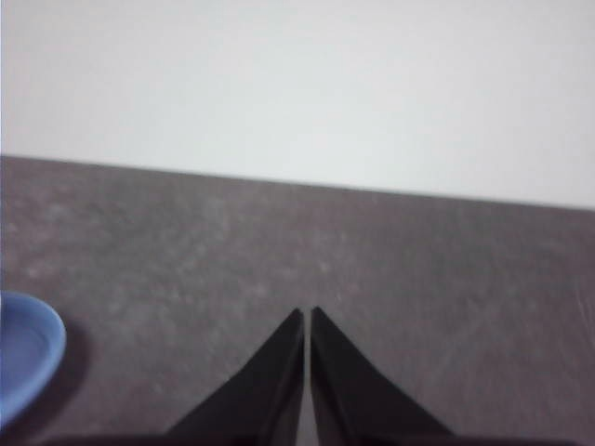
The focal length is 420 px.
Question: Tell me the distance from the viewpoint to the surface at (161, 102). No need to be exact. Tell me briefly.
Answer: Around 29 in.

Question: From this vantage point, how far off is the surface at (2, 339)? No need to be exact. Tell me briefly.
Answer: 15 in.

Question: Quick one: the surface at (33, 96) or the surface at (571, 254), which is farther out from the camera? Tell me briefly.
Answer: The more distant is the surface at (33, 96).

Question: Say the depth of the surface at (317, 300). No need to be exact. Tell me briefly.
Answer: The camera is 18 in from the surface at (317, 300).

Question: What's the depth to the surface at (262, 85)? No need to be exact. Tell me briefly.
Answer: Its depth is about 27 in.

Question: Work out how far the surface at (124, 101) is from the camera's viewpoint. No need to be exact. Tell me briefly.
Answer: 29 in or so.

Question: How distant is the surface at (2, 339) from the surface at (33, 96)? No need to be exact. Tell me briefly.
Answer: About 22 in apart.

